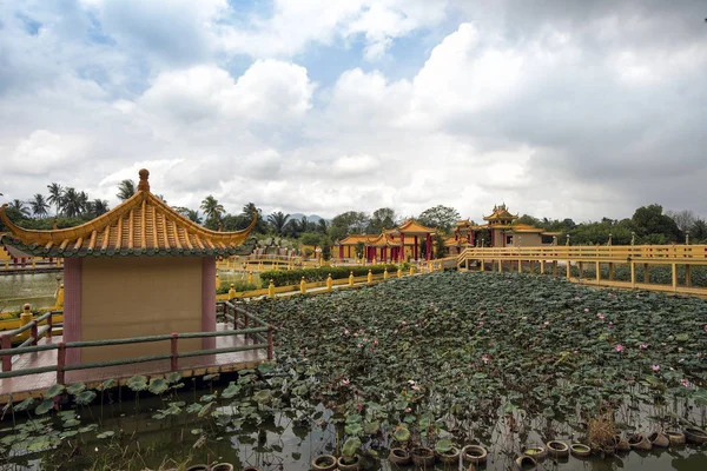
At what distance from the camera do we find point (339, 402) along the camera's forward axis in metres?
6.98

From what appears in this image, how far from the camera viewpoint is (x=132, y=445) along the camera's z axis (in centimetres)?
579

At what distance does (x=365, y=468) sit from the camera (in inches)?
201

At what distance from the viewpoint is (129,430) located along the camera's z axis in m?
6.27

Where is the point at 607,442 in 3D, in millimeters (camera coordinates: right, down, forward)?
(3388, 2760, 5508)

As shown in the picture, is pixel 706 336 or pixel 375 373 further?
pixel 706 336

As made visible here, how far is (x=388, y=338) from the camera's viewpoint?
35.1 ft

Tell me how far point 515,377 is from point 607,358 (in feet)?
7.48

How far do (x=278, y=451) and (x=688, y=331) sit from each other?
9.74 m

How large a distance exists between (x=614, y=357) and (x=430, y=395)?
401 cm

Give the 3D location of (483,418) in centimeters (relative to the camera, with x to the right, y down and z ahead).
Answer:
(204, 287, 646)

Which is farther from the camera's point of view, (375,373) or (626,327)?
(626,327)

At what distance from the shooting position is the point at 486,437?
5922mm

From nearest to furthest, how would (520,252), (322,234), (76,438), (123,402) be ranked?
(76,438)
(123,402)
(520,252)
(322,234)

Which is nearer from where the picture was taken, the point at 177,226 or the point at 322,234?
the point at 177,226

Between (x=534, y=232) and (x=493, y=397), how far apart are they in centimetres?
3750

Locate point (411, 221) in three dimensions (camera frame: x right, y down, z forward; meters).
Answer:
(5.80, -1.35, 41.06)

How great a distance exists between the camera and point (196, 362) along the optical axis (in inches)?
307

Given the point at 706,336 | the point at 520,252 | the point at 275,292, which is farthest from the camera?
the point at 520,252

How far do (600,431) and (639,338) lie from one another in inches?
196

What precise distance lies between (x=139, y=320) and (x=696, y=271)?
27.9 m

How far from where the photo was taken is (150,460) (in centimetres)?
536

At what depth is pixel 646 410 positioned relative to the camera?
22.1 ft
